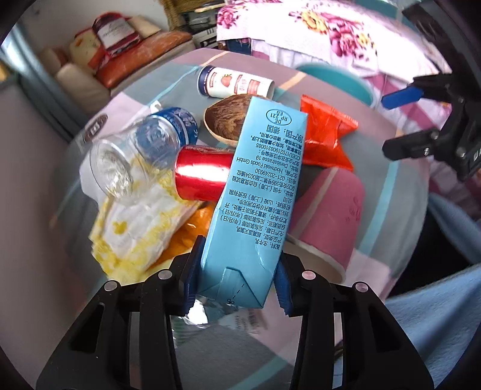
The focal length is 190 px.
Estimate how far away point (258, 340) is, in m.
0.135
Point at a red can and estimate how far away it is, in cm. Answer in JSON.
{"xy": [201, 172], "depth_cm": 15.2}
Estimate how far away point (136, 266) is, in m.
0.137
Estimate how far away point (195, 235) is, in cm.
16.3
